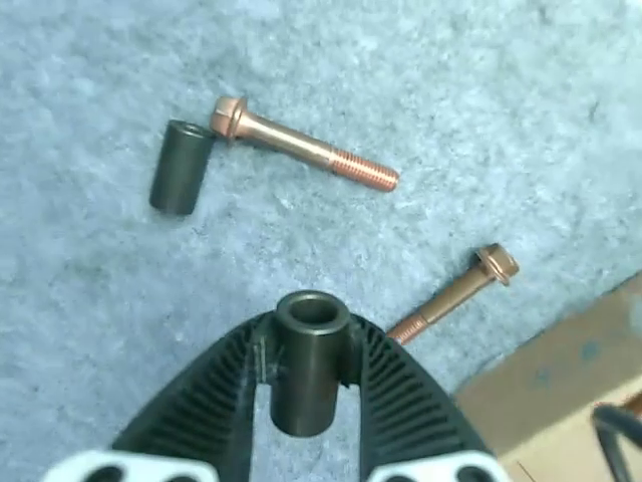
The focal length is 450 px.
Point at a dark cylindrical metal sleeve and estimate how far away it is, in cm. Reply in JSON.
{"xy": [304, 411], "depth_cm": 11.9}
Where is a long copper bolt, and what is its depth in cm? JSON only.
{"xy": [233, 121], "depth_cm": 16.7}
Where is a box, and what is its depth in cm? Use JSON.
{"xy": [529, 407], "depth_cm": 18.6}
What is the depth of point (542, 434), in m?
0.173
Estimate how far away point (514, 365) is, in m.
0.211
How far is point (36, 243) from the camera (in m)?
0.199
